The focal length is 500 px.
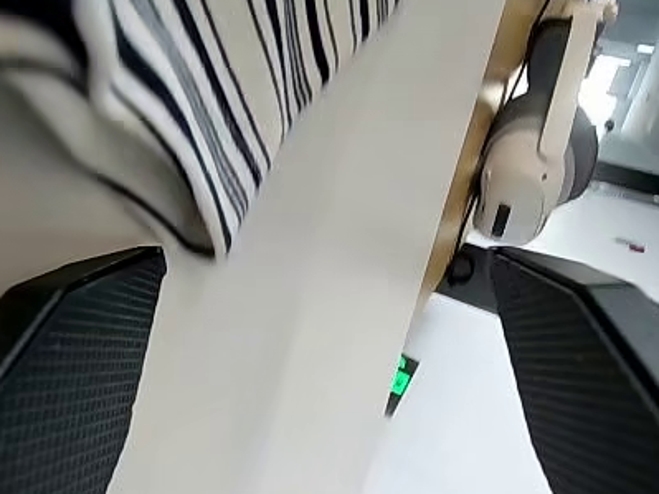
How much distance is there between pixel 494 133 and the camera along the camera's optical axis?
1.687 feet

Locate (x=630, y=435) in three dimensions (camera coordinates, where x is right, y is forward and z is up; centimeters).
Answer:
(3.6, 6.1, -2.2)

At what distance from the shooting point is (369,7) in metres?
0.158

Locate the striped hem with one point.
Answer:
(189,20)

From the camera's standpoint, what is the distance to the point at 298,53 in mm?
132

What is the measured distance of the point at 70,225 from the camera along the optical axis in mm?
88

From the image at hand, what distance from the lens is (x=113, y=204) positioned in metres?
0.093

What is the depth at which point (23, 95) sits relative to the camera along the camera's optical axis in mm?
75

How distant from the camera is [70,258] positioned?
0.292ft

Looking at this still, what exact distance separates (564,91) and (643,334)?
0.496m

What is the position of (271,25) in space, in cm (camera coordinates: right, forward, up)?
(-1.4, 11.7, 5.2)

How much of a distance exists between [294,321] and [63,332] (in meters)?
0.127

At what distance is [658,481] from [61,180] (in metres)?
0.094

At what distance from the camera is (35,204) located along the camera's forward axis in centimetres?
8.1

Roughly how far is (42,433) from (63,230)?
3.5 centimetres
